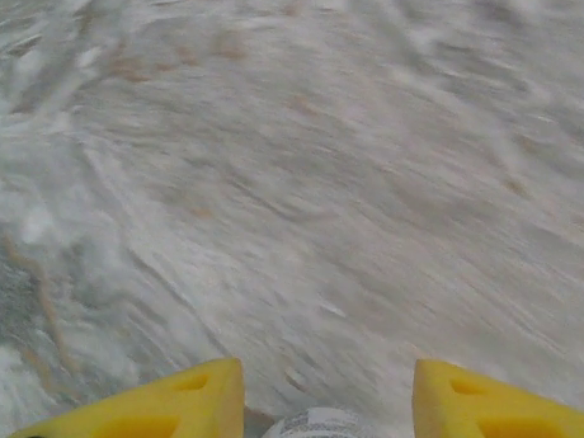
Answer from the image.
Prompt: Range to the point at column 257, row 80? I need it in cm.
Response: approximately 21.8 cm

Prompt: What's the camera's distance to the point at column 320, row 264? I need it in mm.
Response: approximately 203 mm

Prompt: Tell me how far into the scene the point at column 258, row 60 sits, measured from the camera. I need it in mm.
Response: approximately 219 mm

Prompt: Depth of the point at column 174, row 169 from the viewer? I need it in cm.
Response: approximately 21.1 cm

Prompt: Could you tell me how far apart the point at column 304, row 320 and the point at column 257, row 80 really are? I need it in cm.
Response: approximately 10.4 cm

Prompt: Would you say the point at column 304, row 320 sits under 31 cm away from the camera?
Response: yes

